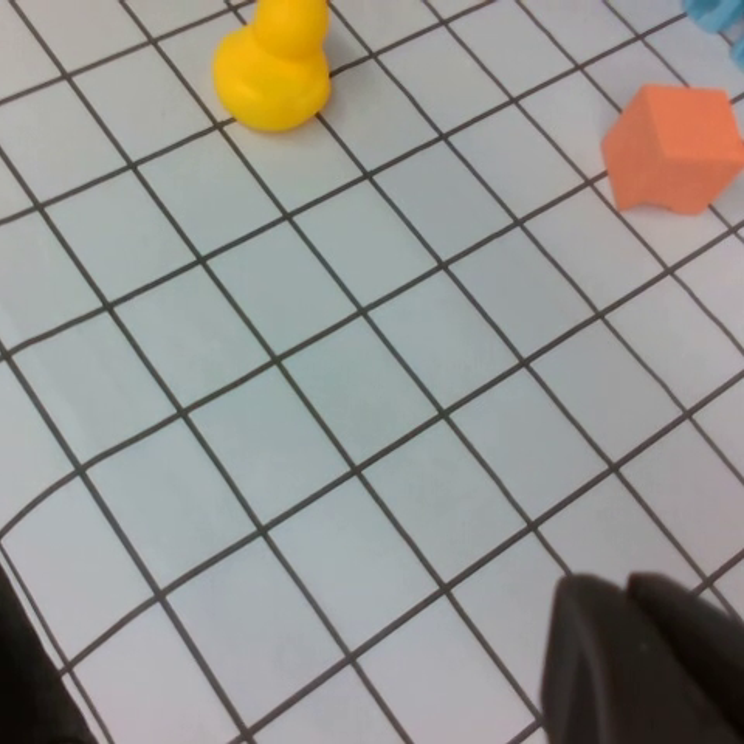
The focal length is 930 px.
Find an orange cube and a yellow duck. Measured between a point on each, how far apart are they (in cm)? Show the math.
Orange cube: at (673, 148), depth ~ 35.2 cm
Yellow duck: at (270, 65), depth ~ 35.6 cm
Difference in the image plane ~ 15.3 cm
Depth difference = 35.6 - 35.2 = 0.4 cm
Straight-line distance = sqrt(difference in the image plane**2 + depth difference**2) = sqrt(15.3**2 + 0.4**2) = 15.3 cm
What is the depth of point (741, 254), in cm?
37.9
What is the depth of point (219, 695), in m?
0.28
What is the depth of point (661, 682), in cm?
8.7
